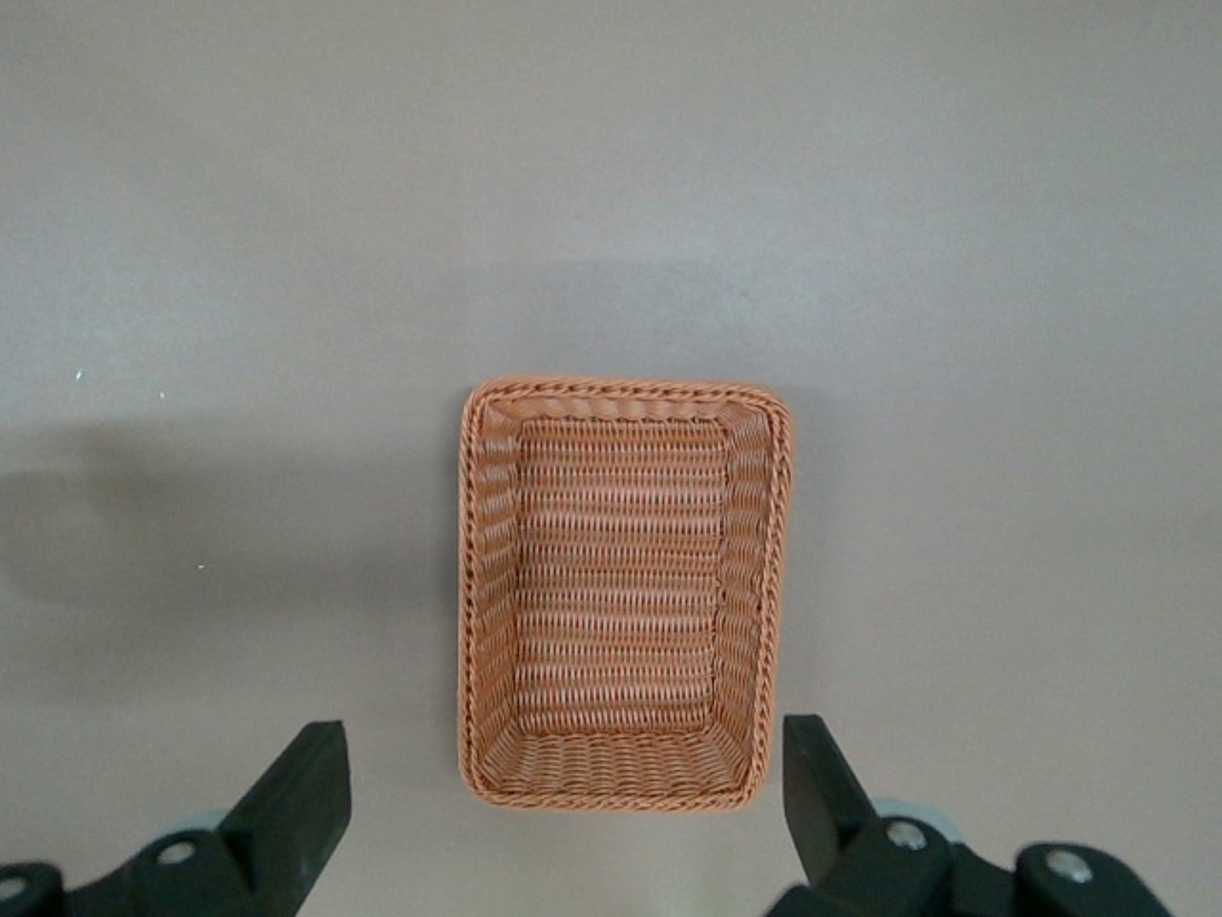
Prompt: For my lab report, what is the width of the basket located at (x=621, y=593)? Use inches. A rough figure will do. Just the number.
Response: 9

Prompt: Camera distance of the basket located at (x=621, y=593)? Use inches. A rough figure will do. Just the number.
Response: 24

